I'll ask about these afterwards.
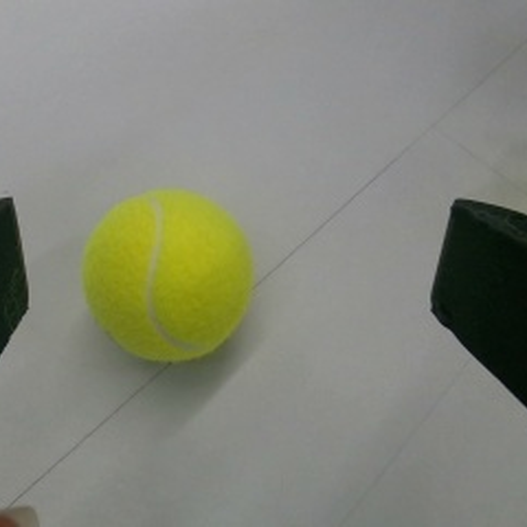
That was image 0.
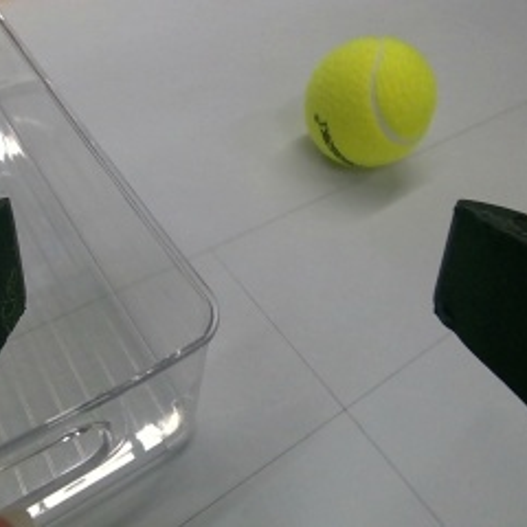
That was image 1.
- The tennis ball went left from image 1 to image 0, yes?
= yes
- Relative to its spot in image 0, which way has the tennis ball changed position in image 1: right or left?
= right
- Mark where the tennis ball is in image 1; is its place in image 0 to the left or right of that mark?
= left
